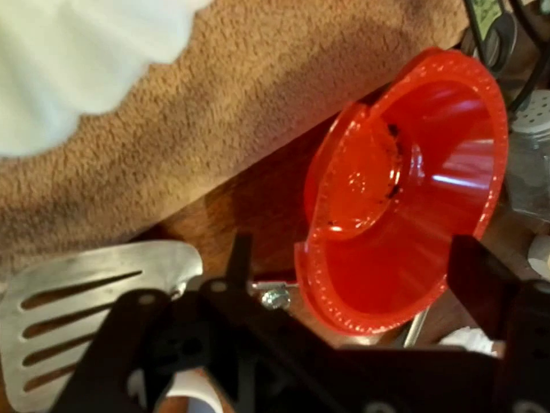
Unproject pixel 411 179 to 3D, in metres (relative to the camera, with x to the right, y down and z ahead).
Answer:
(0.078, -0.015, 0.242)

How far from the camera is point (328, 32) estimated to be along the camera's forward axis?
197 mm

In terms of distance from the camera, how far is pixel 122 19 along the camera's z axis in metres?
0.11

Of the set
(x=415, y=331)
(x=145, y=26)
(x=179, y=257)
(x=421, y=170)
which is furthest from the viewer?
(x=415, y=331)

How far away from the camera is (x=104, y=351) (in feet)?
0.30

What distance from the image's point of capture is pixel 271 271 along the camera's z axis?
24.4 cm

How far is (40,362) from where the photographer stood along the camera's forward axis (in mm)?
151

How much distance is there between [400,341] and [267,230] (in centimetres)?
18.1

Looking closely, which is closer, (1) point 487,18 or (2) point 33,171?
(2) point 33,171

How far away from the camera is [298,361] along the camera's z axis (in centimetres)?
8.3

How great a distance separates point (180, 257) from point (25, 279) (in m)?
0.07

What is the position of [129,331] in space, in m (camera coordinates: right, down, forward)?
(-0.034, 0.029, 0.098)

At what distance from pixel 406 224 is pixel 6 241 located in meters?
0.20

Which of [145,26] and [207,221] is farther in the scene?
[207,221]

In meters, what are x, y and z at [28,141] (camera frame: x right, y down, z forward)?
(-0.061, -0.016, 0.103)

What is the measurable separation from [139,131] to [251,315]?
0.10 m

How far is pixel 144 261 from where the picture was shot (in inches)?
6.69

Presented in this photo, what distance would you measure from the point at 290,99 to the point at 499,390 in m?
0.15

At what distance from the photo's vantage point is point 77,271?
0.473ft

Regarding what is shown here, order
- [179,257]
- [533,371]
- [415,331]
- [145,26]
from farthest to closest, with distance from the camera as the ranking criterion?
1. [415,331]
2. [179,257]
3. [145,26]
4. [533,371]

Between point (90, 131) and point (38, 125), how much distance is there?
52 millimetres

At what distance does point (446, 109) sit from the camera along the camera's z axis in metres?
0.21
